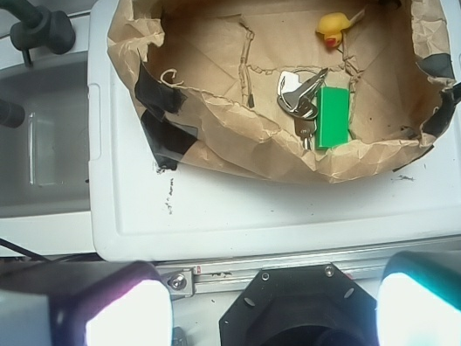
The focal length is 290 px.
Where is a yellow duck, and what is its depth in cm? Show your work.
Pixel: (331, 27)
Opposite edges: (326, 15), (346, 29)
Span in the image = √((346 - 326)² + (29 - 15)²) = 24 px
True span ≈ 2.4 cm
Depth = focal length · true span / span in the image = 290 · 2.4 / 24 = 29.0 cm
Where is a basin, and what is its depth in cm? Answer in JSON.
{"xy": [58, 142], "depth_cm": 31.7}
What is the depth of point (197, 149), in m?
0.248
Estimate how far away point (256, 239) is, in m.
0.288
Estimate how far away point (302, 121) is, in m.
0.293
